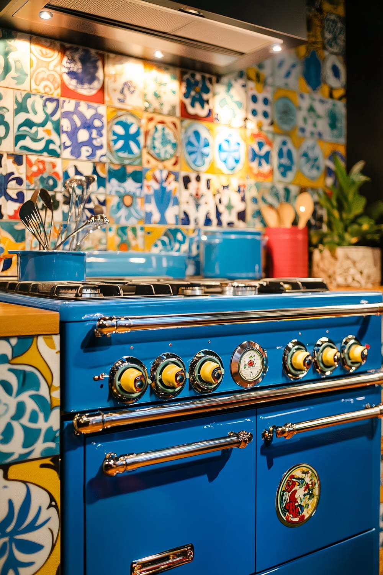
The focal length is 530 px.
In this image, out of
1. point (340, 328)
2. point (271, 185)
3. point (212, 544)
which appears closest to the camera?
point (212, 544)

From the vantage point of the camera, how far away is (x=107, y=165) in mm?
1602

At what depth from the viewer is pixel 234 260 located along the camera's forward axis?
1.66 meters

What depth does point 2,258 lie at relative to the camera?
143 cm

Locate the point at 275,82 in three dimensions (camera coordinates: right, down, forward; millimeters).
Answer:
(311, -761, 1983)

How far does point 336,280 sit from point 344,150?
2.12 feet

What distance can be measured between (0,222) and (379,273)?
50.3 inches

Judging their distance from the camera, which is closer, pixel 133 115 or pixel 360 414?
pixel 360 414

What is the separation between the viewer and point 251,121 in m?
1.92

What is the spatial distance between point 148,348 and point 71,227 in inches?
27.7

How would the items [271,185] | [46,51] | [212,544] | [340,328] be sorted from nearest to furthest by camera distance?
[212,544] < [340,328] < [46,51] < [271,185]

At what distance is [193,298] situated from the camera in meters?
1.01

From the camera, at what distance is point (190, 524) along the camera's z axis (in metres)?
0.98

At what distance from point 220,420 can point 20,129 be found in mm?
958

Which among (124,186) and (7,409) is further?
(124,186)

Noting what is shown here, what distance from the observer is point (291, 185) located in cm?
203

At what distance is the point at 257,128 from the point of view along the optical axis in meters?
1.94

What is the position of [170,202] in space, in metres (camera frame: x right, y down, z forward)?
(-0.07, -0.28, 1.73)

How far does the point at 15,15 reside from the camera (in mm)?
1343

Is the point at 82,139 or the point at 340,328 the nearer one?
the point at 340,328

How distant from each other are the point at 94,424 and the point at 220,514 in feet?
1.14

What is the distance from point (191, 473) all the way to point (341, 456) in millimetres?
435

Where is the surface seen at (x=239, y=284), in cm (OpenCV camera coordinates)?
(10, -1, 116)
